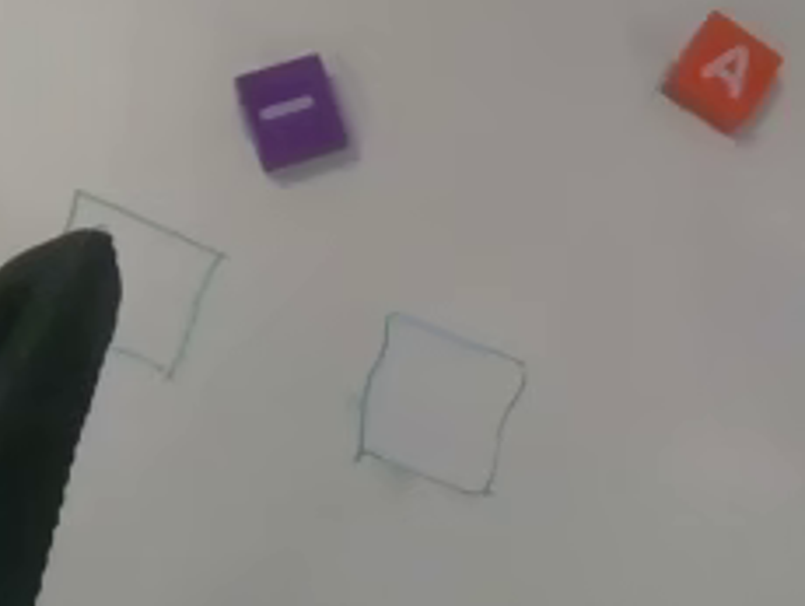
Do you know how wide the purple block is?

1.2 in

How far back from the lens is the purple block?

14.6 in

